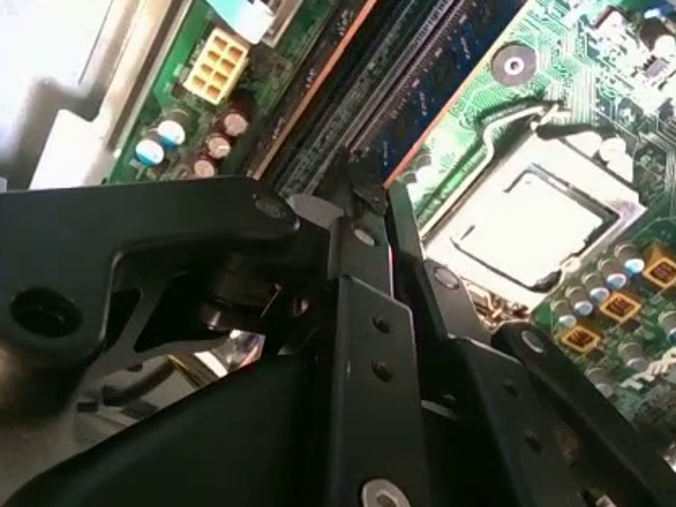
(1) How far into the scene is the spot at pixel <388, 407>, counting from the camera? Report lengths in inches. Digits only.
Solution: 3.1
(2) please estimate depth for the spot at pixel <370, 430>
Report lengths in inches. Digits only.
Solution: 2.9
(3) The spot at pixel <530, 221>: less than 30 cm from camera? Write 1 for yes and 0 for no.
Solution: 1
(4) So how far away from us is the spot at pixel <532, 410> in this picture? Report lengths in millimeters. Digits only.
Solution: 91
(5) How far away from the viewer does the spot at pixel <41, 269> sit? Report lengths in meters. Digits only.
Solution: 0.073
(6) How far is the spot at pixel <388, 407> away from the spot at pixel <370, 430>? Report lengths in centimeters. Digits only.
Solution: 0.6
